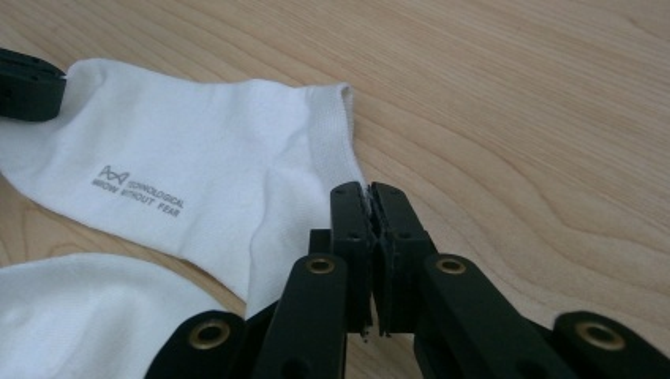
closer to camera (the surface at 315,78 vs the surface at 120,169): the surface at 120,169
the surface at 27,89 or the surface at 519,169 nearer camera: the surface at 519,169
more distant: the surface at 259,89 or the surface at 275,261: the surface at 259,89
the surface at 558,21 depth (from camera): 6.1 inches
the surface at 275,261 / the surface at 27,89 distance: 5.5 inches
